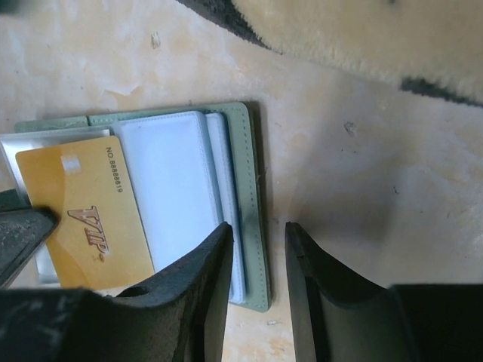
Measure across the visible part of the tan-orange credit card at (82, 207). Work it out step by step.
Actual span ≈ 8.6 cm
Edges: (66, 144), (104, 288)
Span in pixels = √((104 - 66)² + (288 - 144)²) = 149 px
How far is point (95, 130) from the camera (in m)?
0.17
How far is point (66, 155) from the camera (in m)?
0.17
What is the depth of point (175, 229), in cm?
17.0
